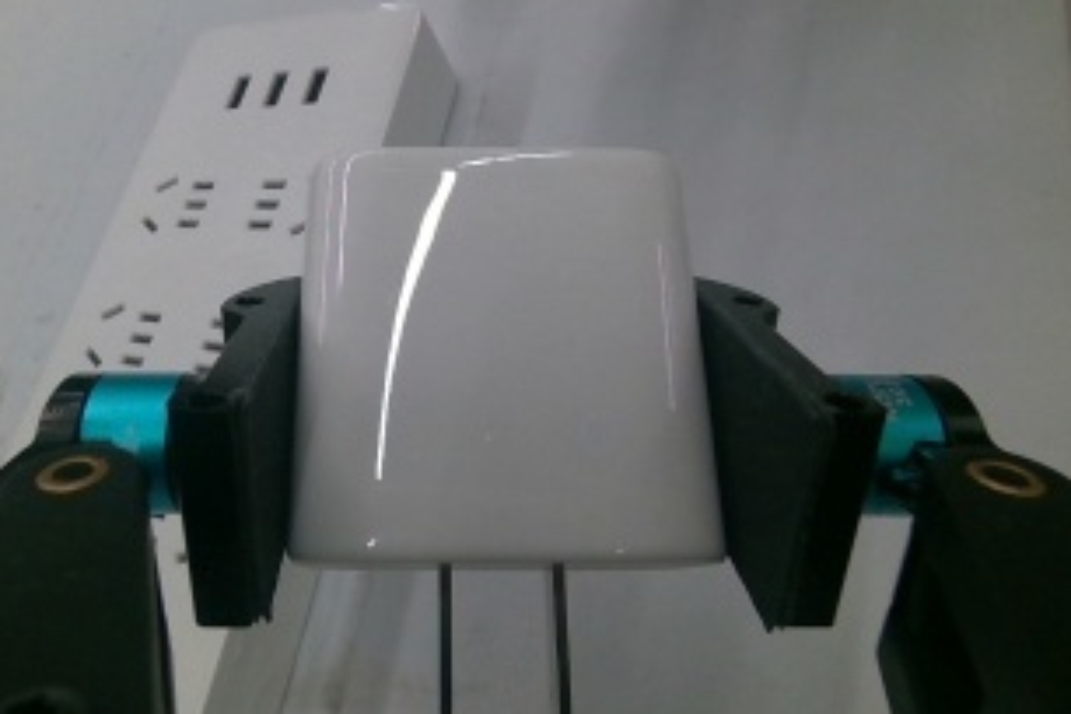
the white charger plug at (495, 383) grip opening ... 4.1 cm.
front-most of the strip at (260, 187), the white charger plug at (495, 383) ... The white charger plug.
